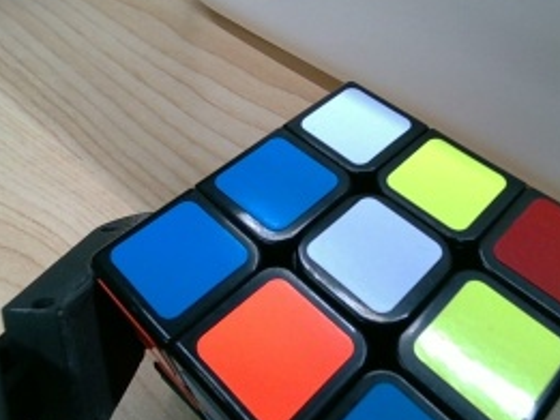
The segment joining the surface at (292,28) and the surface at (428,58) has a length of 5.2 cm.
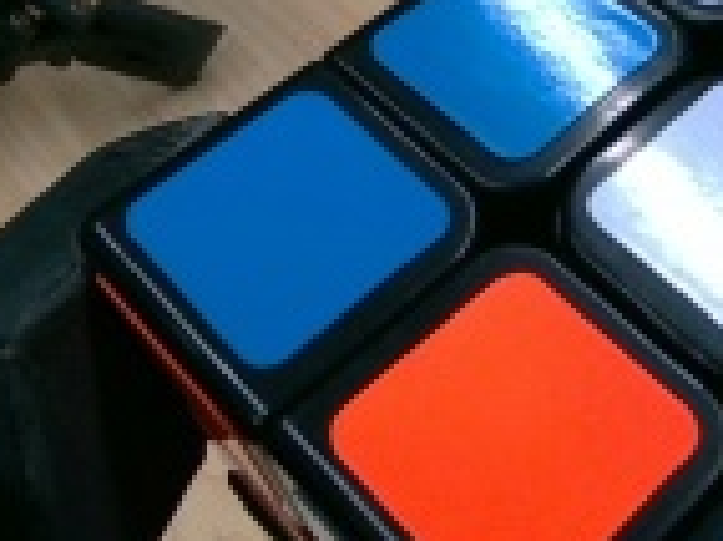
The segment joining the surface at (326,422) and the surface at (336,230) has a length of 1.3 cm.
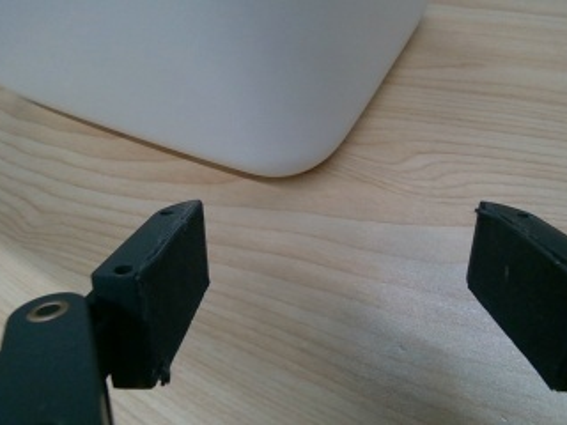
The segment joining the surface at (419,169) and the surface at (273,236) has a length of 7.0 cm.
